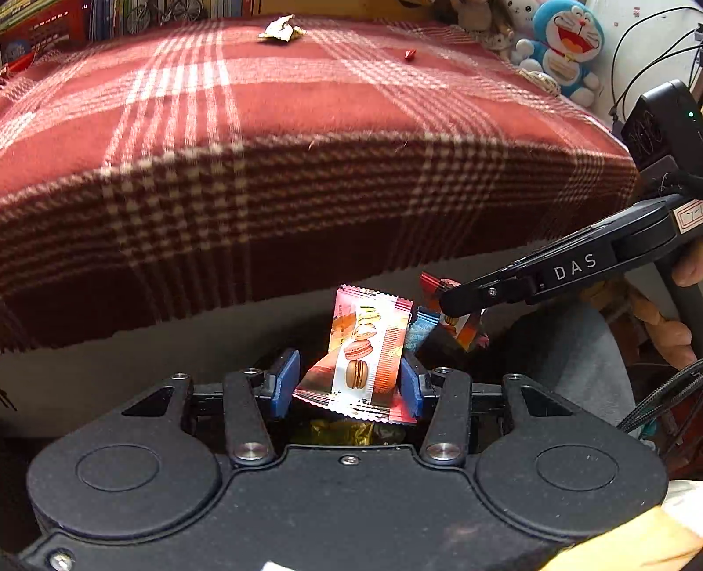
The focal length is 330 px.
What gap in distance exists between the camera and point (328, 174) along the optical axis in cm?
20.5

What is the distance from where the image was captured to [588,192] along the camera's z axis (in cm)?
33.6

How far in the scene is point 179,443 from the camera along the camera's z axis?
57 mm

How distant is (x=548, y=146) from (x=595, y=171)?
12.2cm

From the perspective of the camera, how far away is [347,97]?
0.745 ft

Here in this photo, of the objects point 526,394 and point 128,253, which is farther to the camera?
point 128,253

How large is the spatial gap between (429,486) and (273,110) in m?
0.217

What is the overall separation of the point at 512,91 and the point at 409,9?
46.3 cm

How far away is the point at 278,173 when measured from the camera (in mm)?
191

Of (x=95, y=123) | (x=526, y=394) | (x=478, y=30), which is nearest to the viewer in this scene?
(x=526, y=394)

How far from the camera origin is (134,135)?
16.1 cm

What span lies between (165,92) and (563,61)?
2.426 ft

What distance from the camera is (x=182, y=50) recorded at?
0.280 m

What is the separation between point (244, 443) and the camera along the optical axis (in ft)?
0.200

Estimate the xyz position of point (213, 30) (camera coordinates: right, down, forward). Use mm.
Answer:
(-205, -372, 361)

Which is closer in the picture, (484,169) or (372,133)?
(372,133)

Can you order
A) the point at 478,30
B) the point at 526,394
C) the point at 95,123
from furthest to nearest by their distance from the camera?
the point at 478,30 > the point at 95,123 > the point at 526,394

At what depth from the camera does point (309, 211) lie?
222 mm

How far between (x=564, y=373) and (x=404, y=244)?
0.237 metres

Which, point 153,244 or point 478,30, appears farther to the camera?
point 478,30

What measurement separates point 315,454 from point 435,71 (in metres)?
0.405

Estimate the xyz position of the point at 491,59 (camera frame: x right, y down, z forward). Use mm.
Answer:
(287, -438, 507)

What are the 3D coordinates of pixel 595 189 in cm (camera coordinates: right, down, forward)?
(33.0, -11.8, 33.8)
